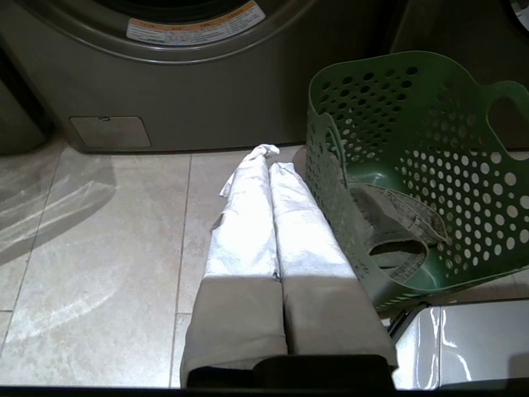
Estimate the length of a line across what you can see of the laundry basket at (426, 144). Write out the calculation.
True size ≈ 43.1 cm
Edge pixels: (403, 52), (462, 287)
Size in the image = √((462 − 403)² + (287 − 52)²) = 242 px
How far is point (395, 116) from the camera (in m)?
0.760
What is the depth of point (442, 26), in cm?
62.9
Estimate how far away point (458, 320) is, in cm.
47.6
